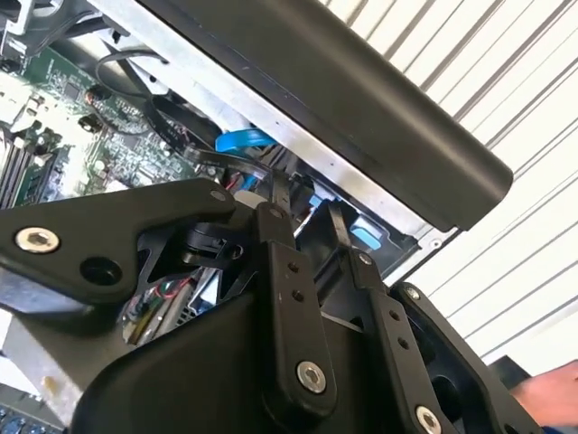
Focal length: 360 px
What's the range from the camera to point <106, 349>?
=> 7 centimeters
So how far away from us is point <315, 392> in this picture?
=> 6 centimeters
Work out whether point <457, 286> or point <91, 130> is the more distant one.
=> point <457, 286>
